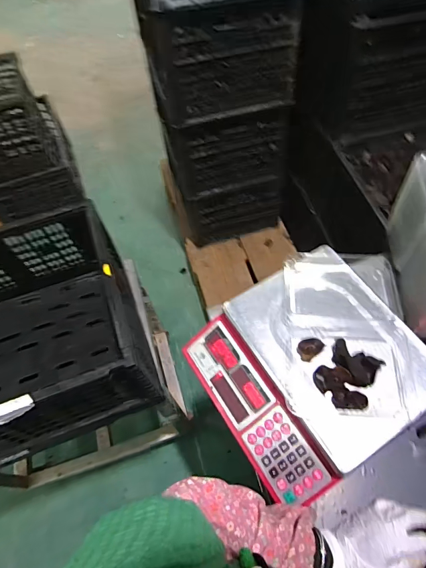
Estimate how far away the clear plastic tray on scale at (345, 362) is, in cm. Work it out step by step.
Endpoints: (329, 248), (356, 411)
Actual size ≈ 25.4 cm
Apparent size = √((356 − 329)² + (411 − 248)²) = 165 px
Focal length ≈ 380 px
Distance from the camera = focal length × actual size / apparent size = 380 × 25.4 / 165 = 58.5 cm
